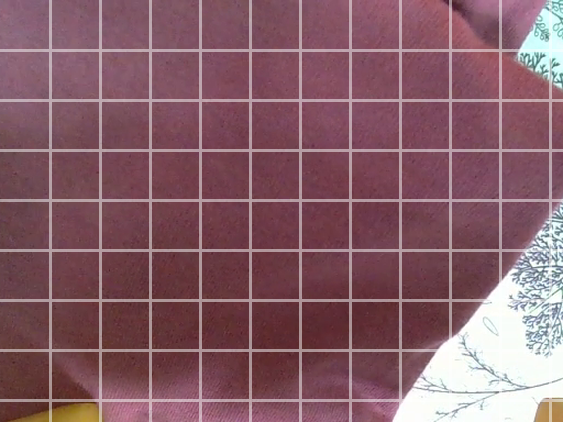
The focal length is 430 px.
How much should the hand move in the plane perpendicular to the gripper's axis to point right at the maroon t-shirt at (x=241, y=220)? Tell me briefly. 20 millimetres left and 33 millimetres up.
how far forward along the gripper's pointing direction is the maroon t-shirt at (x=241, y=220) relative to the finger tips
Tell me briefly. Close to 37 millimetres.
